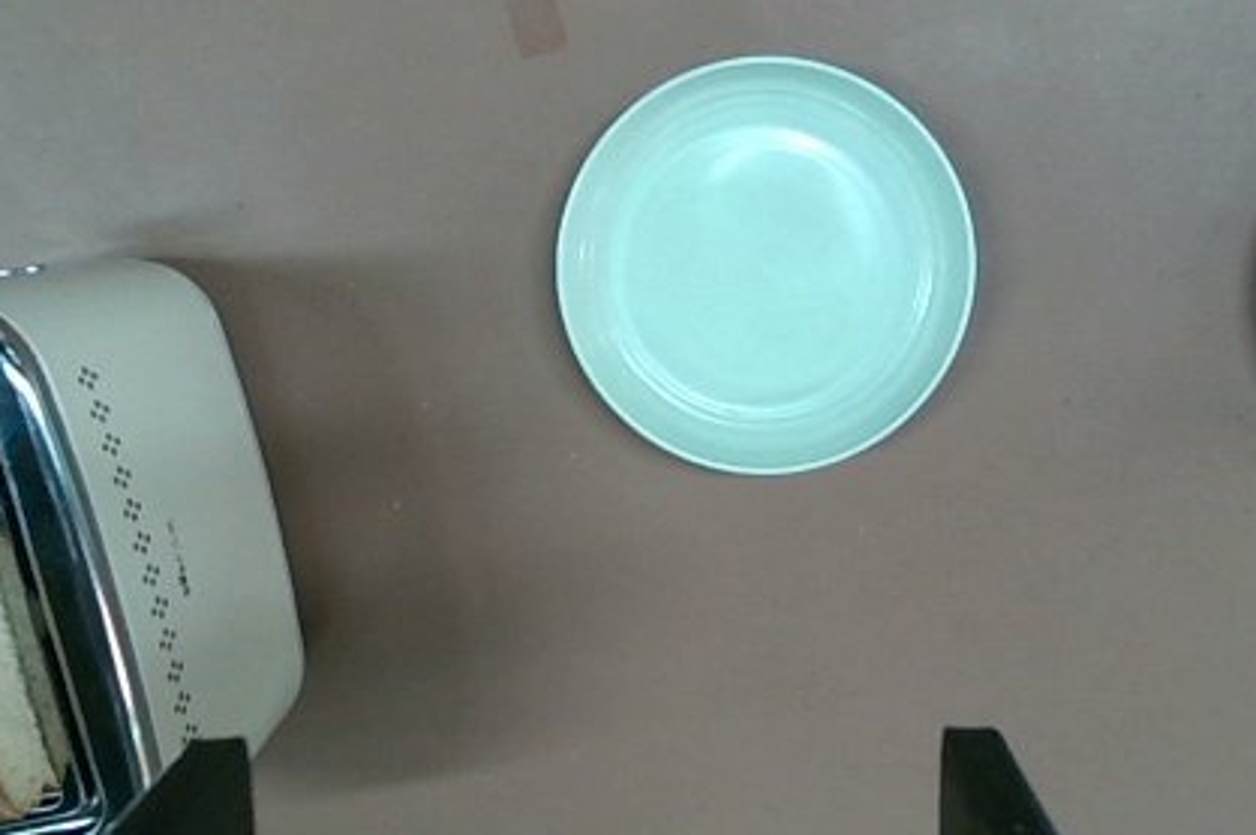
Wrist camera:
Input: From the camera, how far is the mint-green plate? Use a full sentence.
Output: The picture puts the mint-green plate at a depth of 57.3 cm.
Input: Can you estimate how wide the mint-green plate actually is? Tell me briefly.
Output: The width of the mint-green plate is 20.2 cm.
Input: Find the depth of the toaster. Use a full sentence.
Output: In camera coordinates, the toaster has a depth of 41.3 cm.
